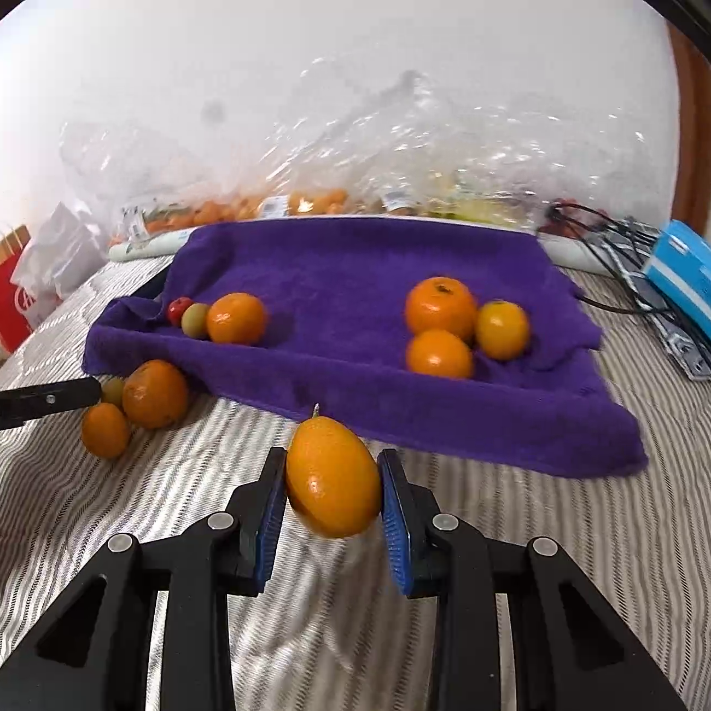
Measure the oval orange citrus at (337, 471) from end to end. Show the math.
Physical size ≈ 3.1 cm
Edge pixels: (296, 513), (365, 444)
Apparent size = √((365 - 296)² + (513 - 444)²) = 98 px
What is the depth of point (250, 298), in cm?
21.4
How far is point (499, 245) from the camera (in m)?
0.258
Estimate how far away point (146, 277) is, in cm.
36.9
